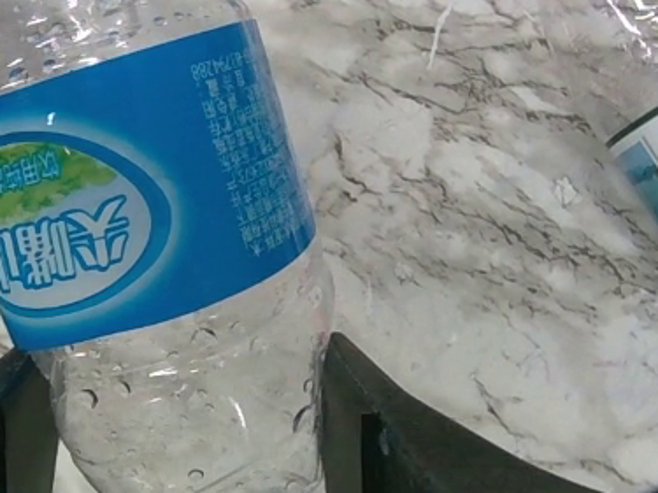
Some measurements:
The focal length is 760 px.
Question: How far off is pixel (158, 341) from whoever took this picture?
Answer: Maybe 11.0 centimetres.

Question: Pixel (616, 83) — depth?
Answer: I'd say 29.2 centimetres.

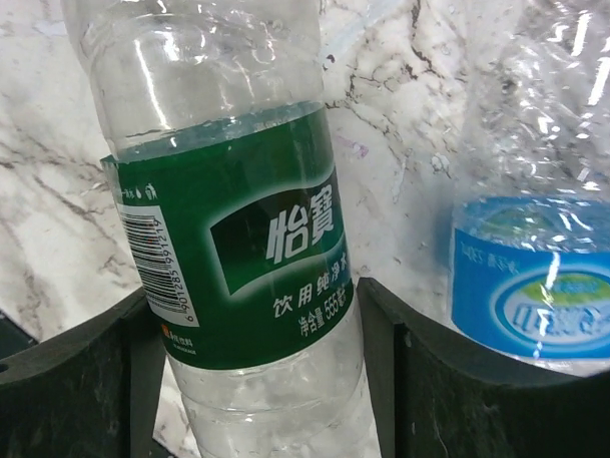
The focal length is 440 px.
Question: How far off is pixel (125, 446) from whoever took this picture?
Answer: Maybe 9.8 centimetres.

Question: Pixel (400, 134) — depth?
Answer: I'd say 18.1 centimetres.

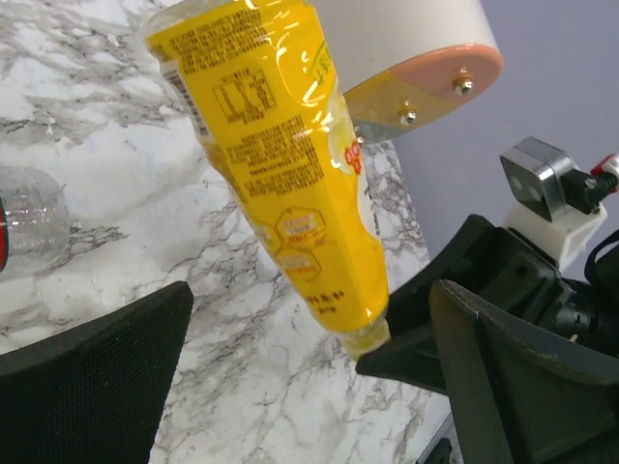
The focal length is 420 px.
Question: How far off is pixel (443, 159) from whoever took this picture?
Answer: Maybe 77.2 centimetres.

Question: Pixel (482, 101) — depth?
Answer: I'd say 71.9 centimetres.

